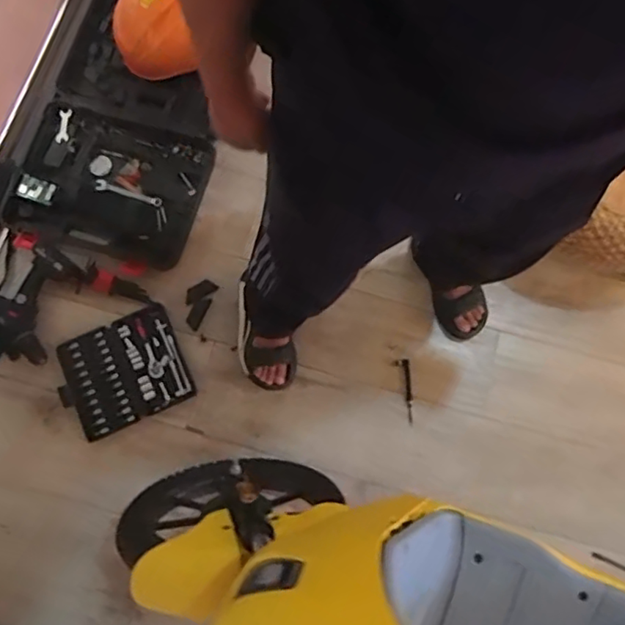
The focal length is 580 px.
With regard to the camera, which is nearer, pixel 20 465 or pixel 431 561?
pixel 431 561

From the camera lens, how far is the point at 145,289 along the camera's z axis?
135.5 cm

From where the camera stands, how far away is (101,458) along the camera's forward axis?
4.223ft

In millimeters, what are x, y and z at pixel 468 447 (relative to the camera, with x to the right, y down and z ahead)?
(344, 293, 1242)

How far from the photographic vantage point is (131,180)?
1.406 metres

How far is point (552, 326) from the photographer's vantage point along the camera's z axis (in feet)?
4.237

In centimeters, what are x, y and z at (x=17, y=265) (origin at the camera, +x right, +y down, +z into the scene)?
(-66.2, -11.1, 138.9)

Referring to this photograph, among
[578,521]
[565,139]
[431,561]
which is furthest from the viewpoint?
[578,521]

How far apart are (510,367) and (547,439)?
0.174m

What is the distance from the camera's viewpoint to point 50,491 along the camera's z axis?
1.278m

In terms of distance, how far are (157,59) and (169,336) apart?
26.43 inches

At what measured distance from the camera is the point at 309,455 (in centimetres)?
125.2

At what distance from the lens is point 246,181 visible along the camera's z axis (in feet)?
4.610

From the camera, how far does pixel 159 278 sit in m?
1.355

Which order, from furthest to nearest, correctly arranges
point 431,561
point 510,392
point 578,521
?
point 510,392 > point 578,521 > point 431,561

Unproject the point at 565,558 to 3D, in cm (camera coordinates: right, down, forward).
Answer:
(41.7, 40.1, 92.1)

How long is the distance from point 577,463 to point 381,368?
470 mm

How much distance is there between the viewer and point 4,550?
48.44 inches

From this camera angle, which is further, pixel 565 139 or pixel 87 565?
pixel 87 565

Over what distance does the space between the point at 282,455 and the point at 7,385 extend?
619 millimetres

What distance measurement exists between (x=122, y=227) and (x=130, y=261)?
0.086 meters

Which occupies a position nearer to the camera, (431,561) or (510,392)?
(431,561)

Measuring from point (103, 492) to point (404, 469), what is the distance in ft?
2.050
